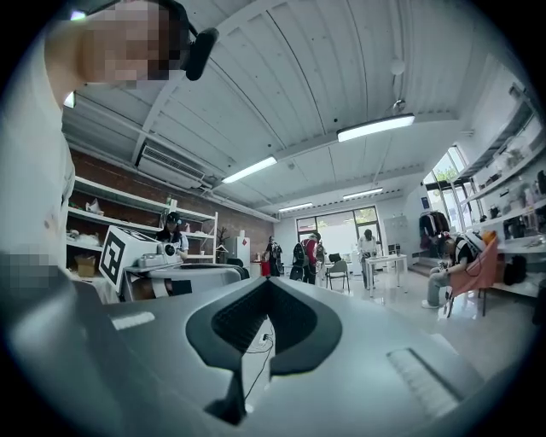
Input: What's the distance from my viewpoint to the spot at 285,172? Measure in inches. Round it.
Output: 119 inches
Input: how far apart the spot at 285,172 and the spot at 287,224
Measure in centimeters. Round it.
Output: 314 centimeters
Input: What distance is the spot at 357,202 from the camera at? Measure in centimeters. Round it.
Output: 483 centimeters
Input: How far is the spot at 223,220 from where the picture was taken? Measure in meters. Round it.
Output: 3.90 meters
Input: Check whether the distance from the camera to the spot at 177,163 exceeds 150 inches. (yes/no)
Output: No
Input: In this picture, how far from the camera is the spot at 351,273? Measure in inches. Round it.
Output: 163 inches
